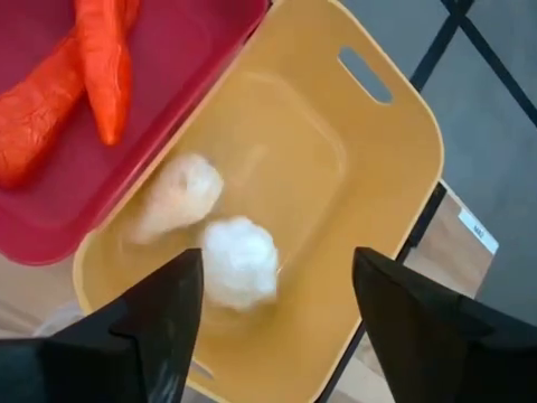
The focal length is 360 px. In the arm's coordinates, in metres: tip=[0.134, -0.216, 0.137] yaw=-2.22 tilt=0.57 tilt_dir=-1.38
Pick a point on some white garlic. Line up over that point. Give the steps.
White garlic: pixel (239, 261)
Spot straight below the gripper: (176, 243)
Error right in the picture ≈ 0.027 m
Error up in the picture ≈ -0.009 m
Picture right, in the arm's axes = (cos(yaw), sin(yaw)) = (cos(-2.22), sin(-2.22)) = (-0.605, -0.797)
Picture up, in the arm's axes = (-sin(yaw), cos(yaw)) = (0.797, -0.605)
Move = error right * picture right + error up * picture up = 0.027 * (-0.605, -0.797) + (-0.009) * (0.797, -0.605) = (-0.024, -0.016) m
New position = tip + move = (0.134, -0.216) + (-0.024, -0.016) = (0.110, -0.232) m
Length of the move = sqrt((-0.024)^2 + (-0.016)^2) = 0.029 m
Lined up before moving (within 0.02 m)? 0.029 >= 0.02, so no
